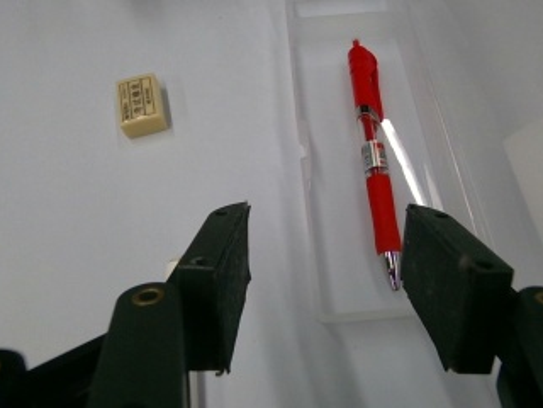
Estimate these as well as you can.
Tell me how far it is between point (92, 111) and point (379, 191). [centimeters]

17.0 cm

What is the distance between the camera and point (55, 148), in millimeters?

212 mm

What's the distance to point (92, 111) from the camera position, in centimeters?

22.1 cm

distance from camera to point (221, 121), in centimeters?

21.1 cm

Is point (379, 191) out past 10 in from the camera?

No

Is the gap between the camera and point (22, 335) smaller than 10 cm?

No

